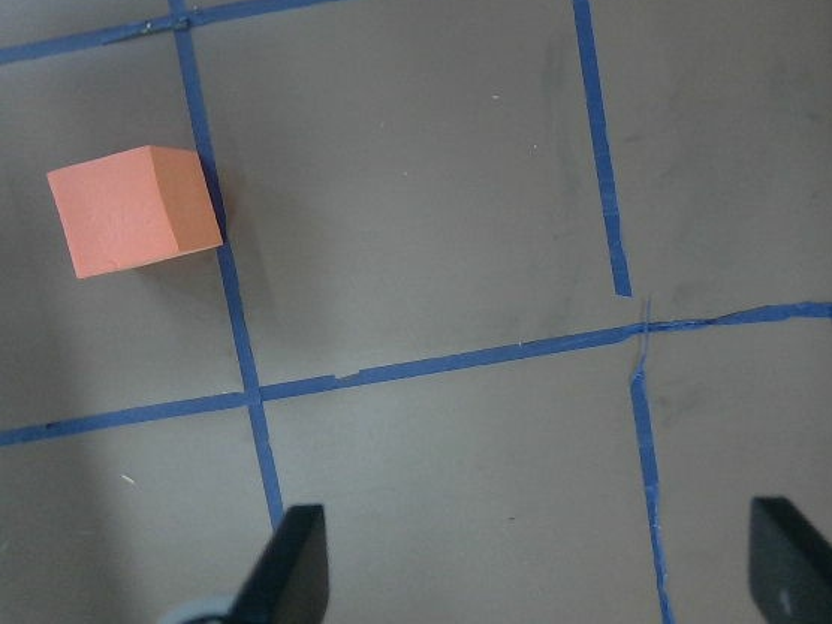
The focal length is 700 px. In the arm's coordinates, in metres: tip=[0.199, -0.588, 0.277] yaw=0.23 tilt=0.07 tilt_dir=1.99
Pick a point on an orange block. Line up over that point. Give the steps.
Orange block: at (135, 208)
Where the gripper would land: (511, 343)
Error right in the picture ~ -0.200 m
Error up in the picture ~ 0.086 m
Picture right, in the arm's axes = (cos(yaw), sin(yaw)) = (cos(0.23), sin(0.23)) = (0.974, 0.228)
Picture up, in the arm's axes = (-sin(yaw), cos(yaw)) = (-0.228, 0.974)
Move = error right * picture right + error up * picture up = -0.200 * (0.974, 0.228) + 0.086 * (-0.228, 0.974) = (-0.214, 0.038) m
Target = tip + move = (0.199, -0.588) + (-0.214, 0.038) = (-0.015, -0.550) m
Distance to move = sqrt((-0.214)**2 + 0.038**2) = 0.217 m
Lined up before the move (within 0.02 m)? 0.217 >= 0.02, so no
